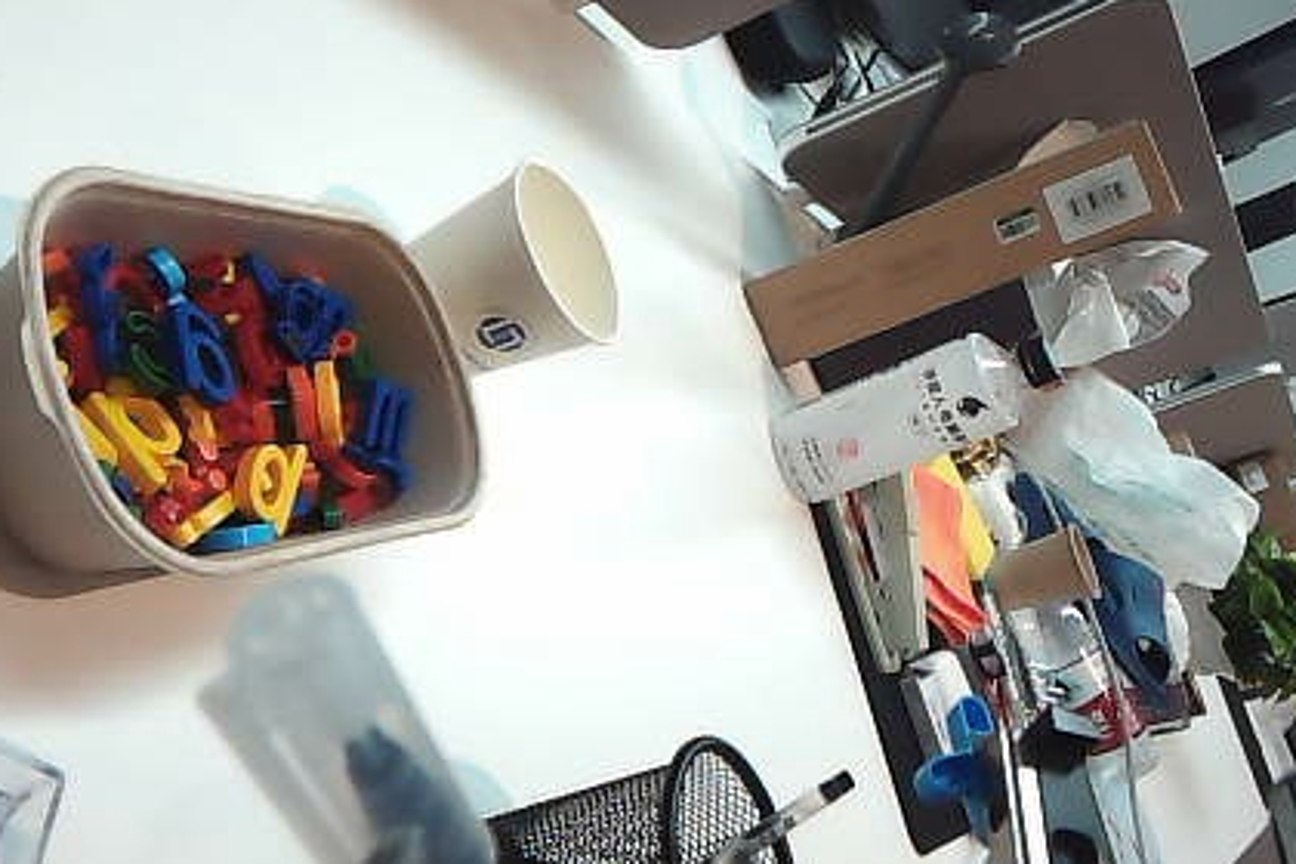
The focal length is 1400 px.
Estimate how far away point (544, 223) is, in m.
0.537
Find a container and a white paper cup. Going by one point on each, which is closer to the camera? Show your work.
Container: pixel (60, 507), depth ≈ 34.0 cm
White paper cup: pixel (519, 263), depth ≈ 50.0 cm
Depths: 34.0 < 50.0
Closer: container
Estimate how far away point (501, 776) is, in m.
0.516
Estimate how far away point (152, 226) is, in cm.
39.7
